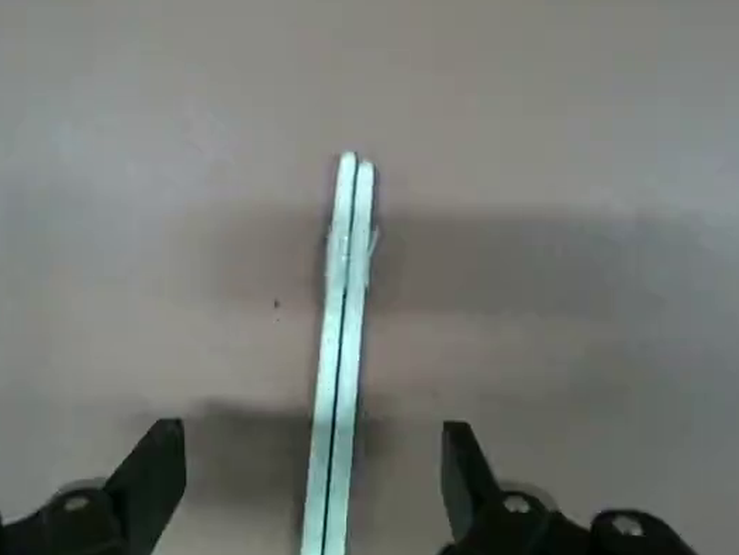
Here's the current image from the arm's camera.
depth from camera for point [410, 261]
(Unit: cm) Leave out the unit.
17.0
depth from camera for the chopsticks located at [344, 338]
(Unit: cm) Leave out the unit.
16.9
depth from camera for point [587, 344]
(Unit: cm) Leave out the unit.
17.8
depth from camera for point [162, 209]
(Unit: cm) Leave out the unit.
16.2
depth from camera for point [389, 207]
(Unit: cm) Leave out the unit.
16.8
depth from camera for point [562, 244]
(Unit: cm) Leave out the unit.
17.4
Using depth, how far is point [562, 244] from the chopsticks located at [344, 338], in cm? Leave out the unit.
7.4
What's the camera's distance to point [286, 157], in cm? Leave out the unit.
16.4
